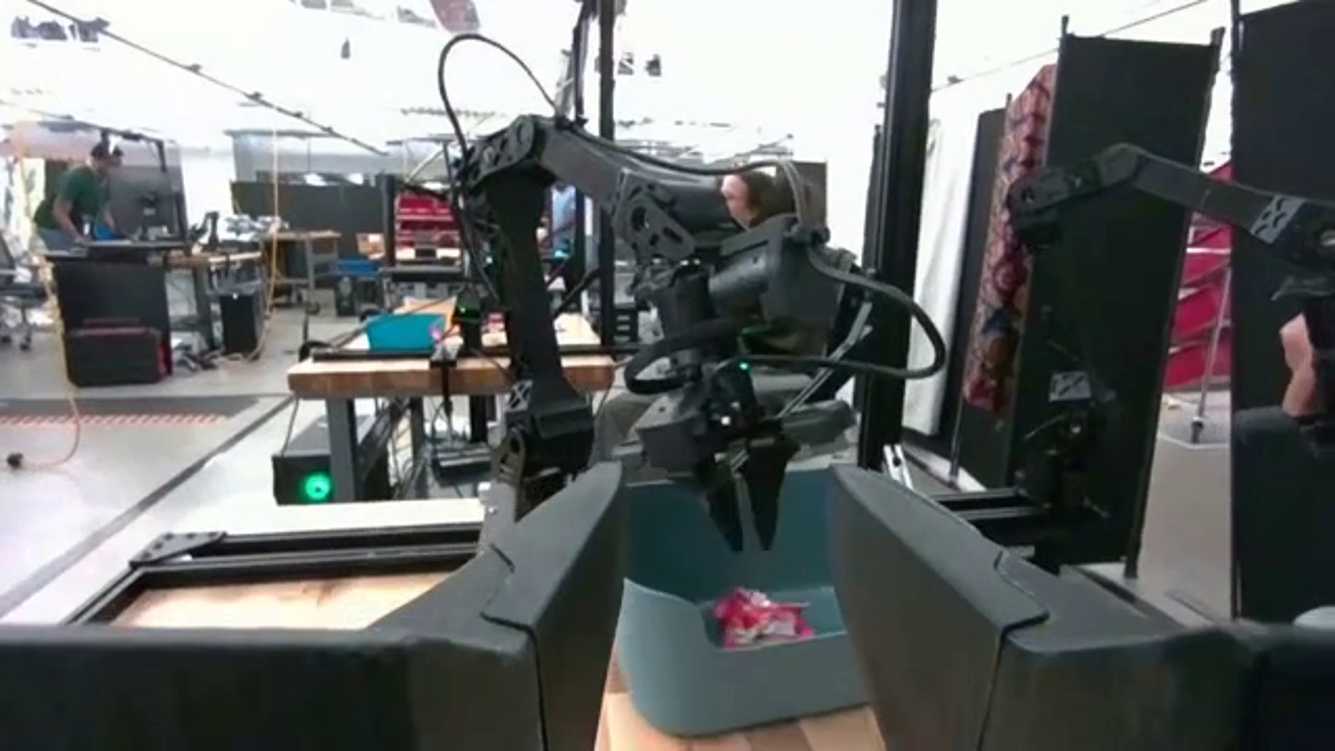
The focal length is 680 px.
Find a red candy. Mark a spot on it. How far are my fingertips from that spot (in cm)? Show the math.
Where the fingertips would meet: at (734, 500), depth ≈ 11.0 cm
Red candy: at (760, 614), depth ≈ 55.5 cm
Ahead = object depth - fingertip depth = 55.5 - 11.0 = 44.5 cm
Right of the fingertips ≈ 6.3 cm
Down from the fingertips ≈ 17.2 cm
Distance = √(ahead² + right² + down²) = √(44.5² + 6.3² + 17.2²) = 48.1 cm
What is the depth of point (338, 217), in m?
4.986
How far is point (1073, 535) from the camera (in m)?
0.797
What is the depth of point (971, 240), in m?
3.145
